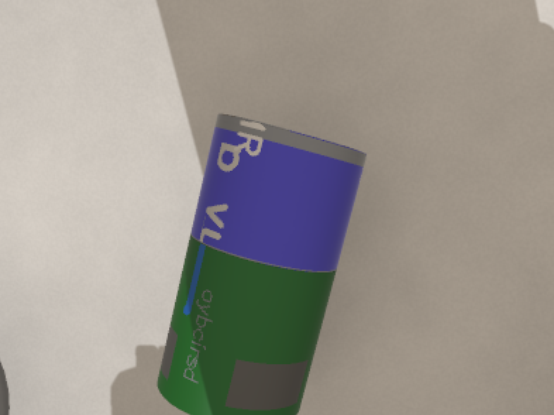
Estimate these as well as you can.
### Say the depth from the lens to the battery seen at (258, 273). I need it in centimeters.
11.4 centimeters.

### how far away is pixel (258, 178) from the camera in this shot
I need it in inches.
4.4 inches.

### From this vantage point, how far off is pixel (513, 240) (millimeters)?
131 millimeters.

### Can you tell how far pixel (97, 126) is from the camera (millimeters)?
158 millimeters.

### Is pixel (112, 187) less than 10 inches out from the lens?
Yes.

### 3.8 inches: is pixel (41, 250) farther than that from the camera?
Yes.

